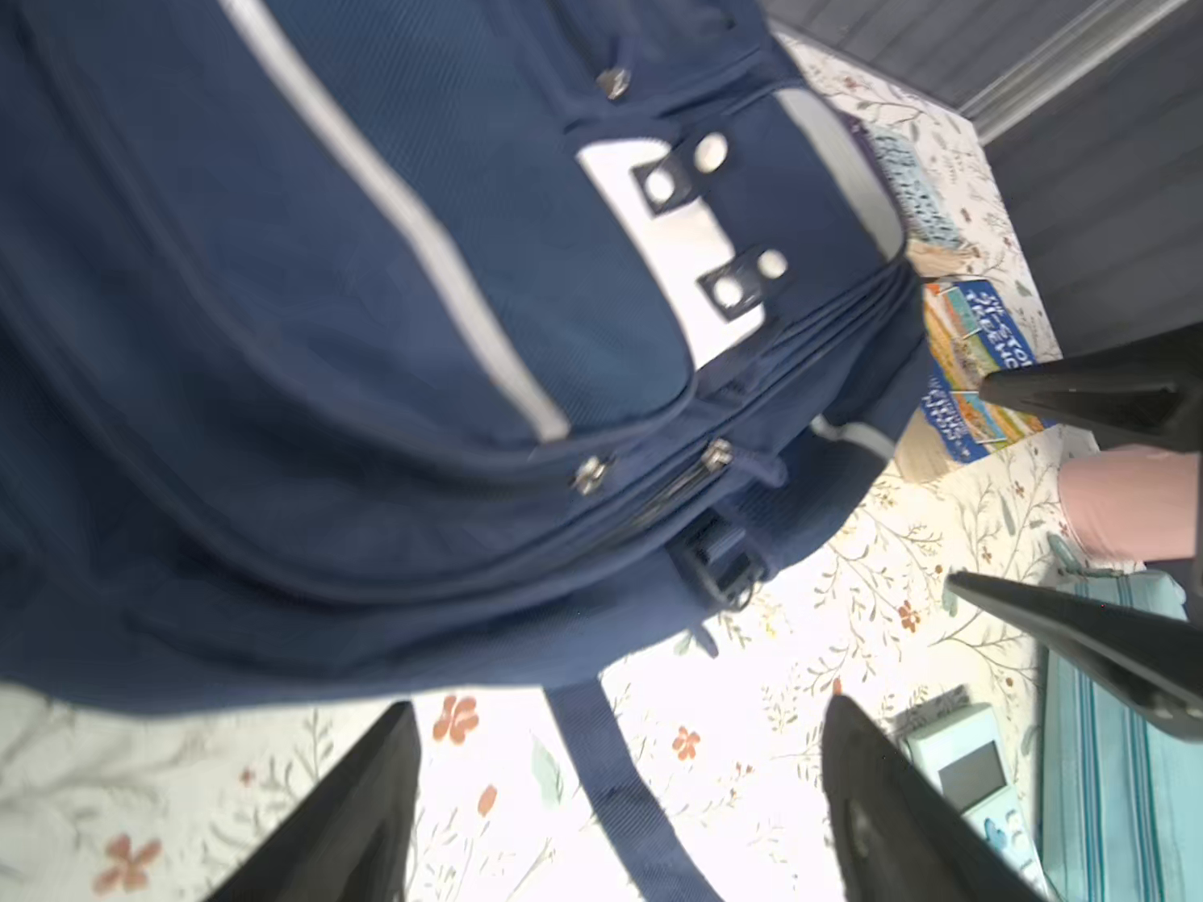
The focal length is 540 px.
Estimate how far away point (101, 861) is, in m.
0.15
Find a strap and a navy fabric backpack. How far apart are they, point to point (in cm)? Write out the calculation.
Strap: pixel (641, 836), depth: about 22.2 cm
Navy fabric backpack: pixel (383, 328), depth: about 14.4 cm
Offset across the image: about 19.6 cm
Depth offset = 22.2 - 14.4 = 7.8 cm
Distance = sqrt(offset across the image^2 + depth offset^2) = sqrt(19.6^2 + 7.8^2) = 21.1 cm
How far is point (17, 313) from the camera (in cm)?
11.6
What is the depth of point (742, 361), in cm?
25.3
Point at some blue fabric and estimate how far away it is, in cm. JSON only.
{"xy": [1130, 786], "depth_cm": 32.5}
